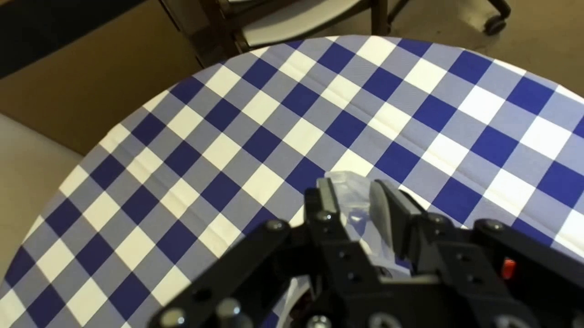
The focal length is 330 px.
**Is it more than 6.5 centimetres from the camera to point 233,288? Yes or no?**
yes

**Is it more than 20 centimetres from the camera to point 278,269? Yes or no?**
no

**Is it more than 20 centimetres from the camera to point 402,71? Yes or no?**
yes

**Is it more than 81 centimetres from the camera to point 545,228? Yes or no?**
no

